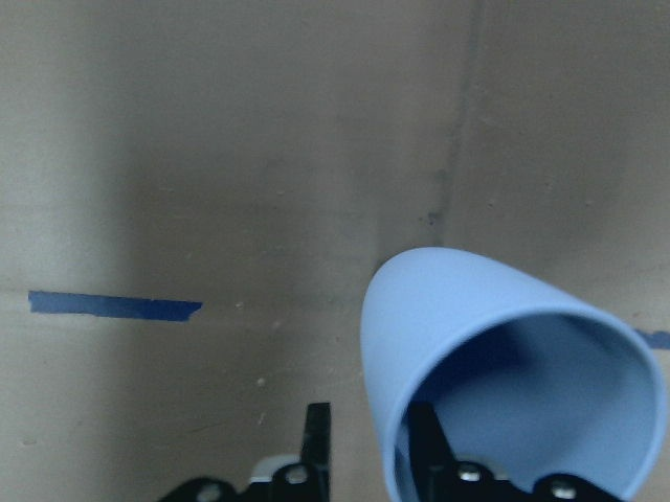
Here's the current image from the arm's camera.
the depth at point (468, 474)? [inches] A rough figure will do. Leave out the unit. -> 4
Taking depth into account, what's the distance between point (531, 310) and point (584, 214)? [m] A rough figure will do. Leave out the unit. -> 0.12
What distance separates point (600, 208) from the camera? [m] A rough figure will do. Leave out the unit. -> 0.22
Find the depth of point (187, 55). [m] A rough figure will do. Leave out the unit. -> 0.19
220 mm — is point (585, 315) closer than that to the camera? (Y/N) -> Y.
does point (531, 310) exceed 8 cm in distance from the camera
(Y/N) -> Y.
